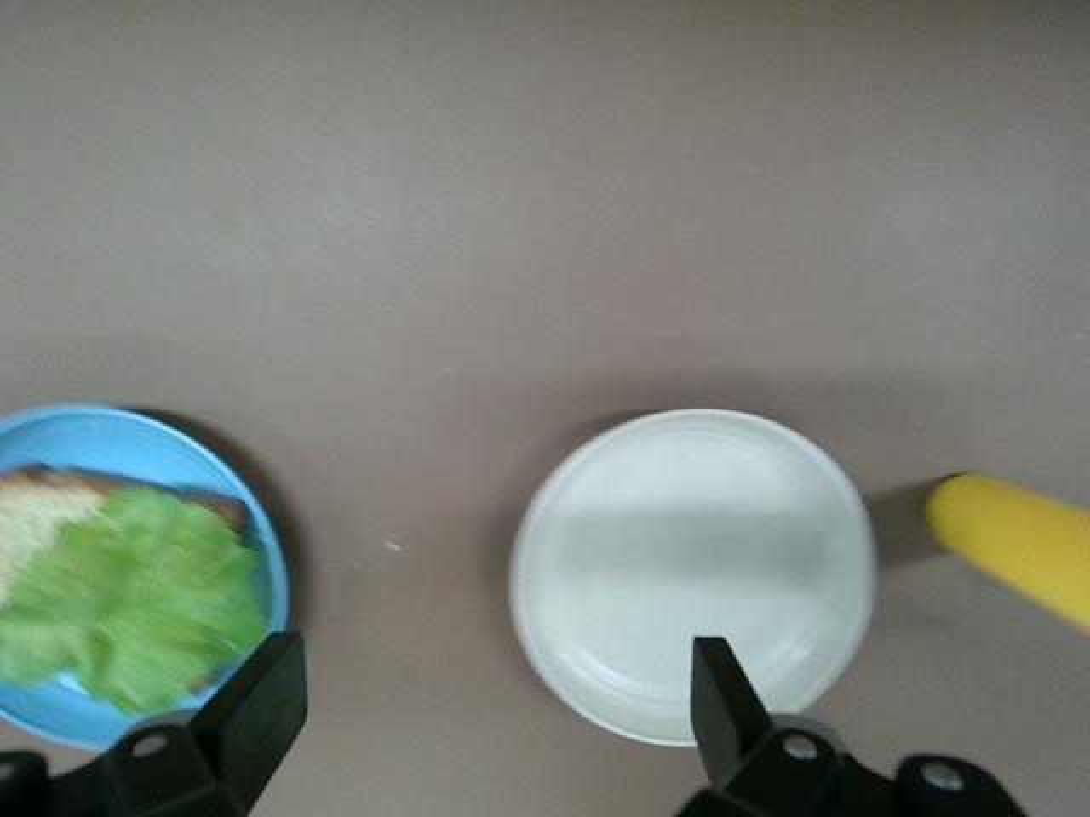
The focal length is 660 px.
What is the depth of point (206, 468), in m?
0.36
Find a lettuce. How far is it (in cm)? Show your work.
Position in the image: (138, 603)
Edge pixels: (111, 701), (168, 494)
Apparent span = √((168 − 111)² + (701 − 494)²) = 215 px
True span ≈ 11.3 cm
Depth = focal length × true span ÷ apparent span = 660 × 11.3 ÷ 215 = 34.7 cm
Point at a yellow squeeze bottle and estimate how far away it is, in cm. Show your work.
Position in the image: (1027, 537)
Edge pixels: (1000, 579), (1046, 498)
Apparent span = √((1046 − 1000)² + (579 − 498)²) = 93 px
True span ≈ 4.6 cm
Depth = focal length × true span ÷ apparent span = 660 × 4.6 ÷ 93 = 32.6 cm
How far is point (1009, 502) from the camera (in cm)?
33.7
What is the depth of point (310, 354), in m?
0.36
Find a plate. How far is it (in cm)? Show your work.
Position in the image: (694, 523)
Edge pixels: (516, 628), (867, 519)
Apparent span = √((867 − 516)² + (628 − 519)²) = 368 px
True span ≈ 20.6 cm
Depth = focal length × true span ÷ apparent span = 660 × 20.6 ÷ 368 = 36.9 cm
